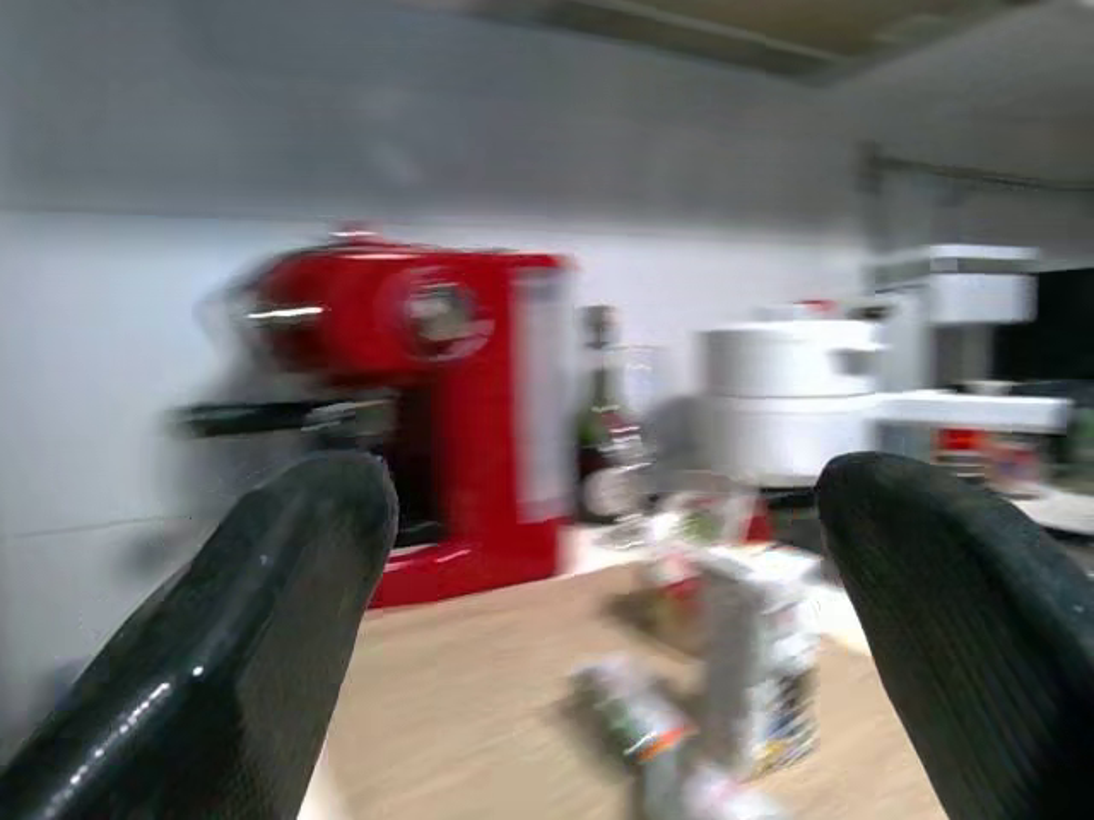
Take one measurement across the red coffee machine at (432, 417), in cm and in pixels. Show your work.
Actual span ≈ 30.3 cm
Endpoints: (190, 420), (564, 416)
Apparent span = sqrt((564 - 190)^2 + (420 - 416)^2) = 374 px
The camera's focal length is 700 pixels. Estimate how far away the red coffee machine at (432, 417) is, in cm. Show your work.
Distance from the camera = focal length * actual span / apparent span = 700 * 30.3 / 374 = 56.7 cm
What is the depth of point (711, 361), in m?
0.771
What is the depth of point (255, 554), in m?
0.066
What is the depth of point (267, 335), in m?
0.537
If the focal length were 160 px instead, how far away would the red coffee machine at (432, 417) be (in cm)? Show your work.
Distance from the camera = focal length * actual span / apparent span = 160 * 30.3 / 374 = 13.0 cm
